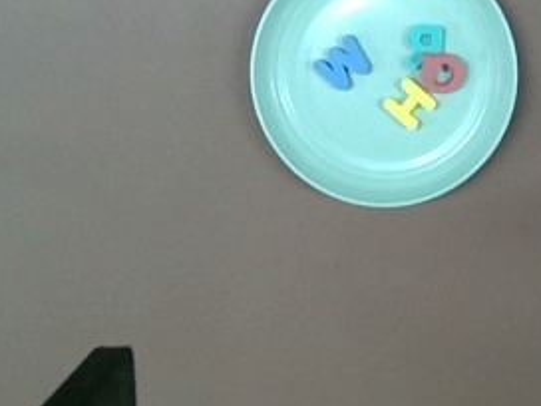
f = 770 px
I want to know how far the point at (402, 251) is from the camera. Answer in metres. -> 0.623 metres
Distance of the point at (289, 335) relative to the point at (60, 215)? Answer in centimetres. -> 21.0 centimetres
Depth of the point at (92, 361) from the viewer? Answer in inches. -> 6.2 inches
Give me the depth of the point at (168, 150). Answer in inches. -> 25.2 inches
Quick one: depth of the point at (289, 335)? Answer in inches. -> 26.1 inches
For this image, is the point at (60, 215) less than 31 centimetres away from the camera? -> no
